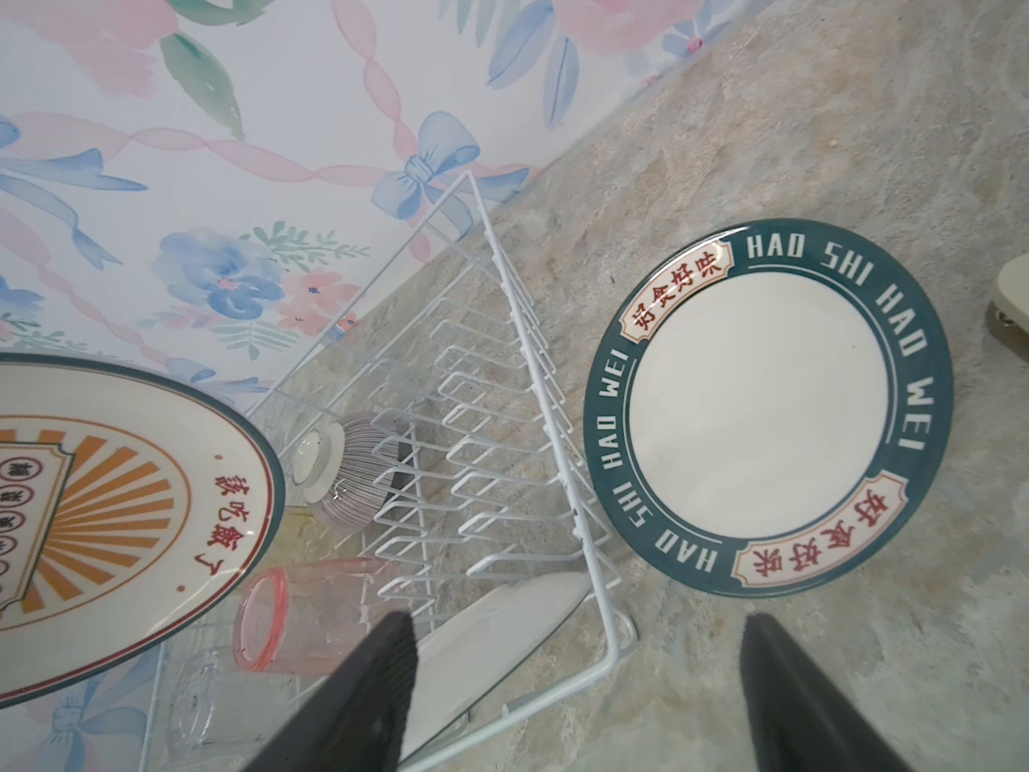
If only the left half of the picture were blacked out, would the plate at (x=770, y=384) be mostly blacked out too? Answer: No
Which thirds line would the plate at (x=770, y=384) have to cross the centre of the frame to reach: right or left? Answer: Left
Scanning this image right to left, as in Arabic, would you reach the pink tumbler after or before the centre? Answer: After
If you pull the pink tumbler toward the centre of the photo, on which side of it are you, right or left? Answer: Right
